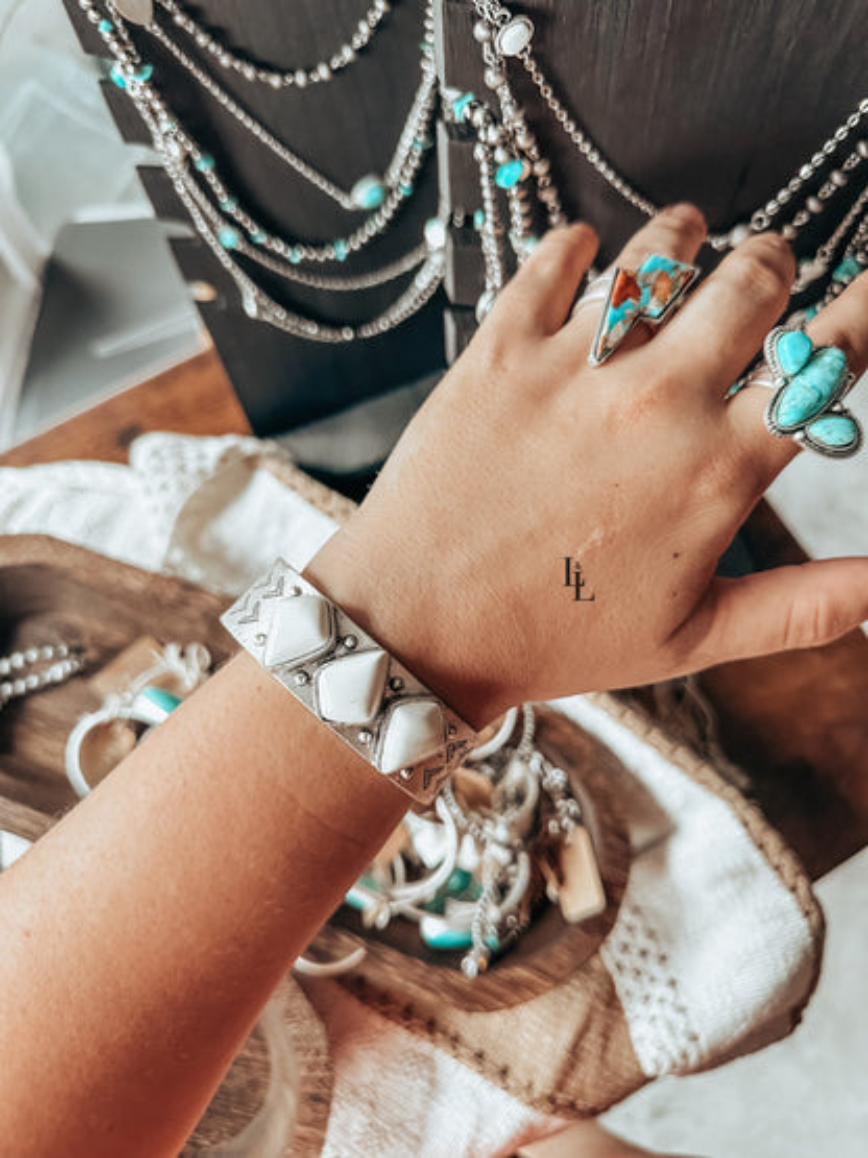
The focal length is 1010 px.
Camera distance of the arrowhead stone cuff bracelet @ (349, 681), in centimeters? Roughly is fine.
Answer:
The depth is 20 centimeters.
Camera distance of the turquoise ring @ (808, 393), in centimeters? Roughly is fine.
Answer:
The depth is 22 centimeters.
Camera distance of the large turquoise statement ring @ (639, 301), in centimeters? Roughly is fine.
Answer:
The depth is 23 centimeters.
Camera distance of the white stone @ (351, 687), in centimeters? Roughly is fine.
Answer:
The depth is 20 centimeters.
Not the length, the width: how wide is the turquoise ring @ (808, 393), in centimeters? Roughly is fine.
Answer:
Somewhere near 2 centimeters.
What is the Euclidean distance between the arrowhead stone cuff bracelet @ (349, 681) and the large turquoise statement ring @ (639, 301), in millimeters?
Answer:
Just about 112 millimeters.
